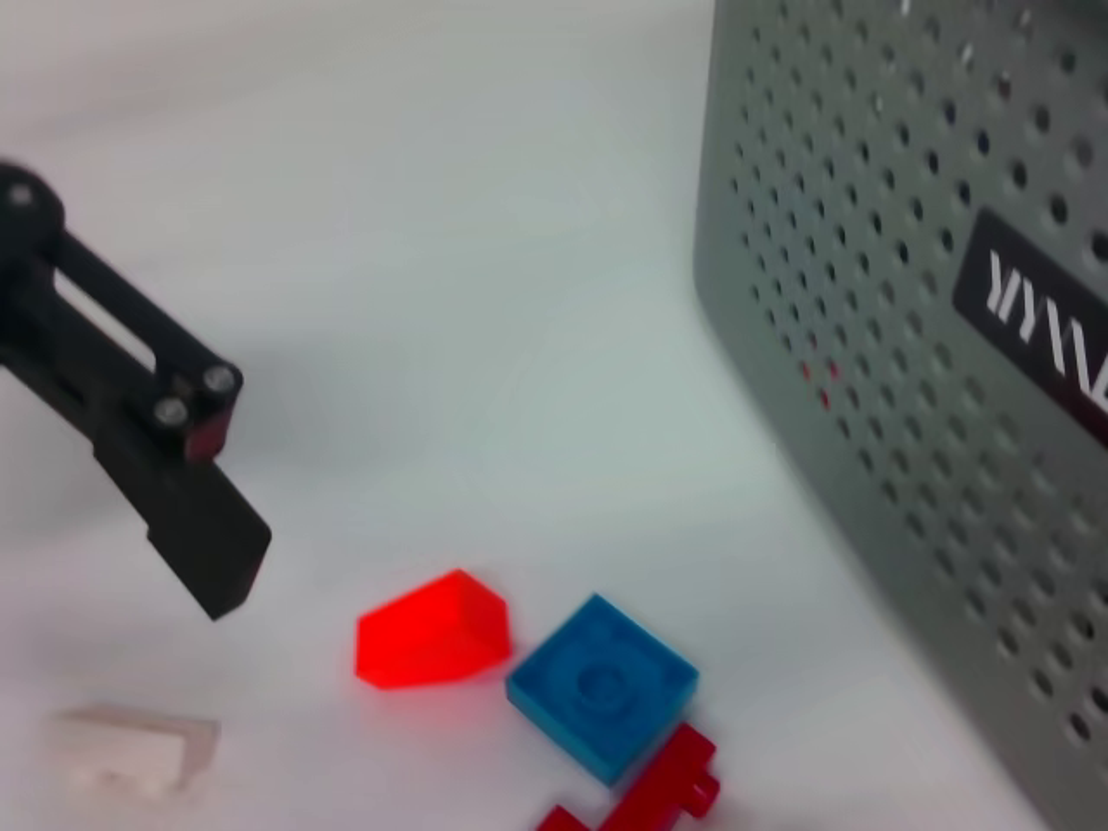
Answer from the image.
Prompt: Which direction, right or left, should a viewer glance to move from the bright red block at column 444, row 632 over to the white block at column 148, row 753 in this picture?
Response: left

Prompt: Suppose the picture is reflected across a vertical line. Would the blue block at column 601, row 688 then sit to the left or right of the white block at column 148, row 753?
Response: left

